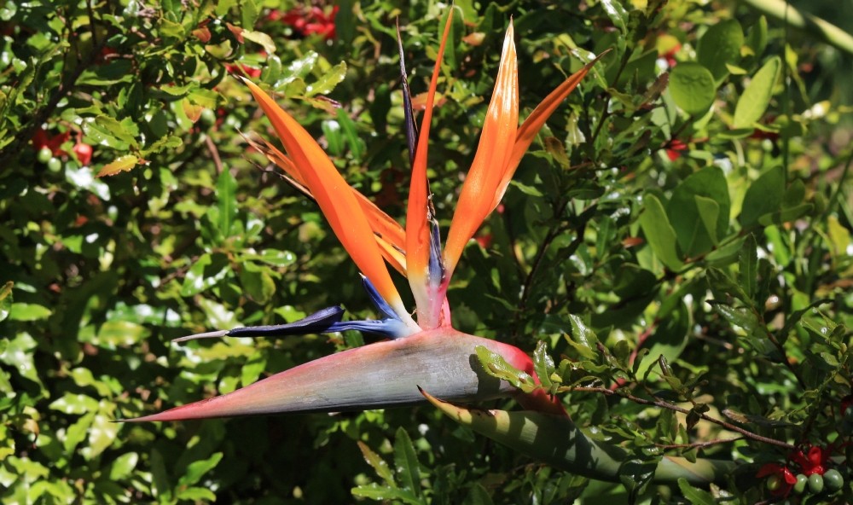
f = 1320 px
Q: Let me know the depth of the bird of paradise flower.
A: about 50.3 cm
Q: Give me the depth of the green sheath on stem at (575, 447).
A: about 50.6 cm
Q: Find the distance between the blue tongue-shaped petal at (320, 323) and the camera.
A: about 49.2 cm
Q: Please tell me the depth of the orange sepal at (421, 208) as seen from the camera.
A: about 48.8 cm
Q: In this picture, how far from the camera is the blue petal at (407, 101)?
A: about 50.2 cm
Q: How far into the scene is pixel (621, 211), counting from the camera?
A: about 64.2 cm
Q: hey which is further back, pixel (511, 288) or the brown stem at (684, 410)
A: pixel (511, 288)
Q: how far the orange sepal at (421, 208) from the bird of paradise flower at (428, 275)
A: about 2.9 cm
